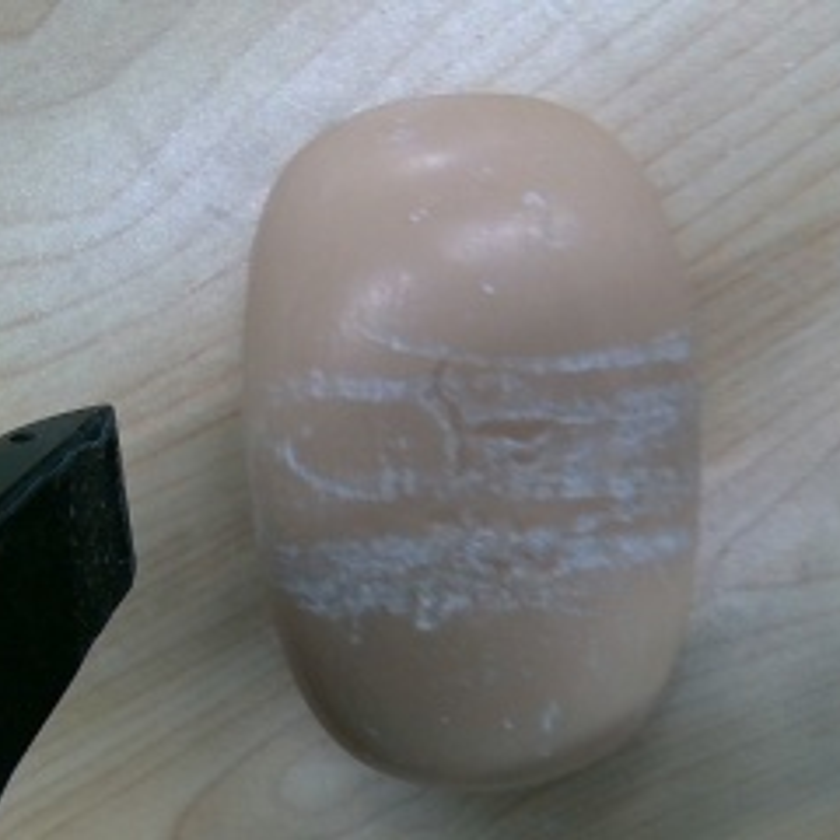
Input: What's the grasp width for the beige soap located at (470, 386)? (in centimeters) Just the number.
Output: 5.4
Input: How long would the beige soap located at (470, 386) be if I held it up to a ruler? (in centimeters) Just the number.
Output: 8.4
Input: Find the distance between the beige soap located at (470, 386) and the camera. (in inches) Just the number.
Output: 3.4
